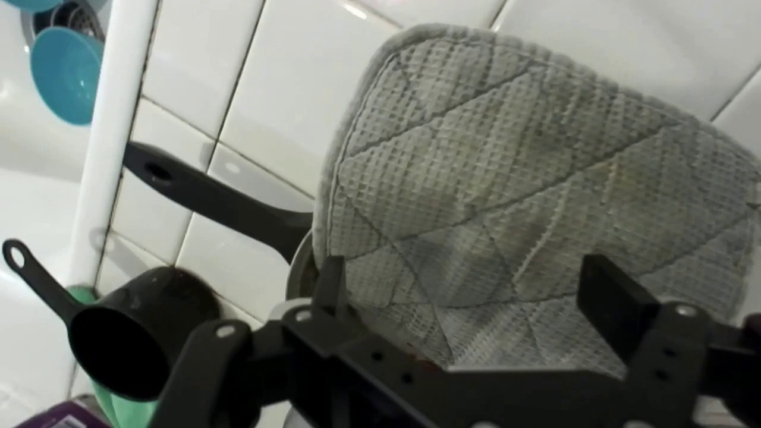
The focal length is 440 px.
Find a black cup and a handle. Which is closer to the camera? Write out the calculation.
Black cup: pixel (130, 333), depth ≈ 30.9 cm
Handle: pixel (226, 202), depth ≈ 22.6 cm
Depths: 22.6 < 30.9
Closer: handle
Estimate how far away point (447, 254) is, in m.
0.193
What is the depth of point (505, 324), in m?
0.198
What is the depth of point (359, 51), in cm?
22.9
